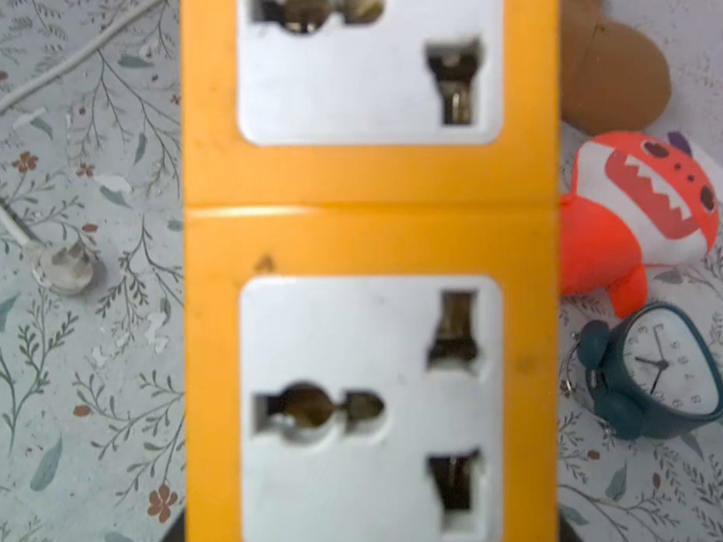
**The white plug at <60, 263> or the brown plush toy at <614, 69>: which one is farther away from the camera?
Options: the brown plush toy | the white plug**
the brown plush toy

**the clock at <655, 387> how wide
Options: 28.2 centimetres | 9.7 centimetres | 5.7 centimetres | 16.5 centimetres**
9.7 centimetres

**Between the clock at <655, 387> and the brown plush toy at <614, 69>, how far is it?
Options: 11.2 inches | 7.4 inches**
11.2 inches

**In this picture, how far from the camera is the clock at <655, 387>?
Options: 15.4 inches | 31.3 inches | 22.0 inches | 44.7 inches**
15.4 inches

